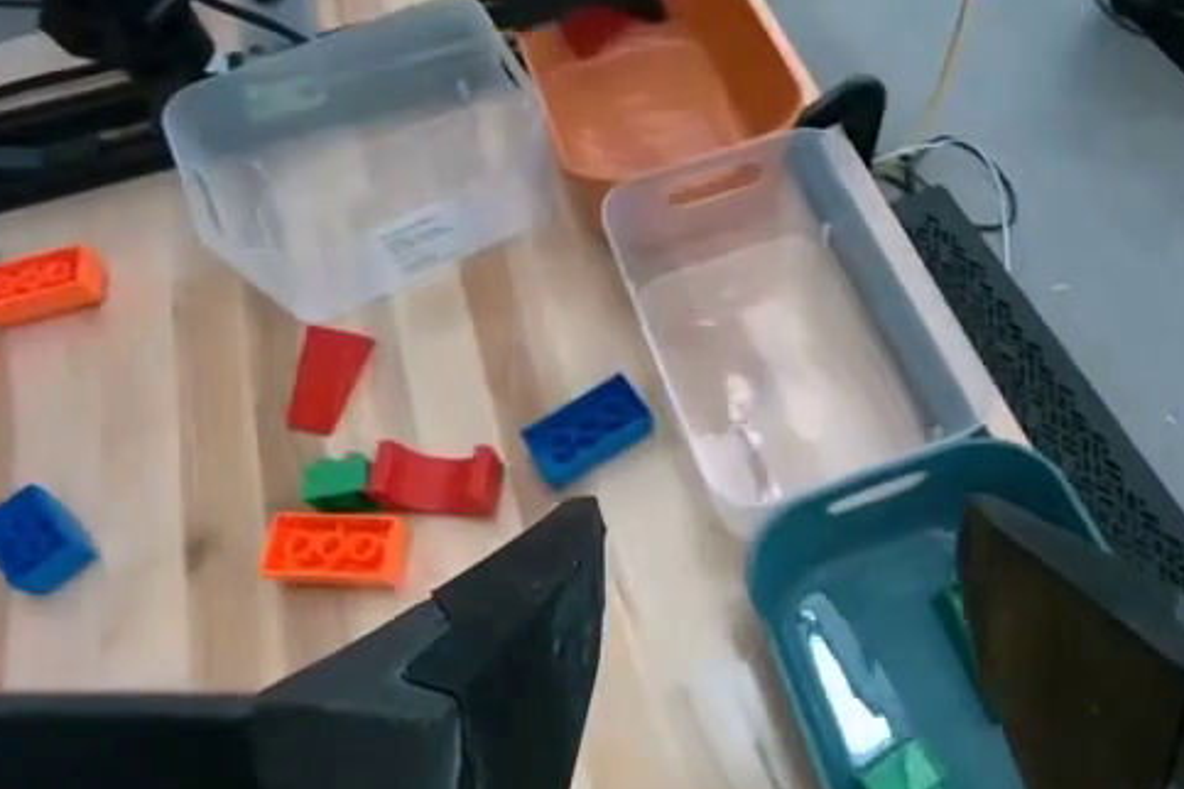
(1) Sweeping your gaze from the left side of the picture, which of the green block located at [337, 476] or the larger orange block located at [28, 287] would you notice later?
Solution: The green block
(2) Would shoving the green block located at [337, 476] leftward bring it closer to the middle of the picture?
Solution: No
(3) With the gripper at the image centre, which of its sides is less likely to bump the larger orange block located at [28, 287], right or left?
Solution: Right
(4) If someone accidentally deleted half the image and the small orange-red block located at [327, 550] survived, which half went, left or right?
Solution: Right
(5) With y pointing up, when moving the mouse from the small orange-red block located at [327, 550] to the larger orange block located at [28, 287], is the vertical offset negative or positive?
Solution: Positive
